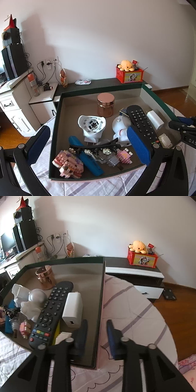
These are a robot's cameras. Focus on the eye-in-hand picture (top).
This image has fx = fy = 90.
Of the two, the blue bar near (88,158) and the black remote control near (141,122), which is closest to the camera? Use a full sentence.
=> Between the blue bar near (88,158) and the black remote control near (141,122), the one closer to the camera is the blue bar.
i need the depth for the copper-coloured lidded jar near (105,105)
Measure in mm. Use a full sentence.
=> The camera sees the copper-coloured lidded jar near (105,105) at a depth of 229 millimetres.
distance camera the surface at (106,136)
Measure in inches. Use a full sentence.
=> The surface at (106,136) lies at roughly 7.9 inches from the camera.
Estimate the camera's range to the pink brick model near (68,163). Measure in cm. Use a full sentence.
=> Relative to the camera, the pink brick model near (68,163) sits at a depth of 10.8 centimetres.
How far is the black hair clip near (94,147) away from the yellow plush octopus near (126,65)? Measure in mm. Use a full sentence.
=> The distance from the black hair clip near (94,147) to the yellow plush octopus near (126,65) is 1044 millimetres.
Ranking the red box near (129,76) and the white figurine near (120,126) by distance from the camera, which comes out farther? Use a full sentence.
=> Between the white figurine near (120,126) and the red box near (129,76), the one that lies farther from the camera is the red box.
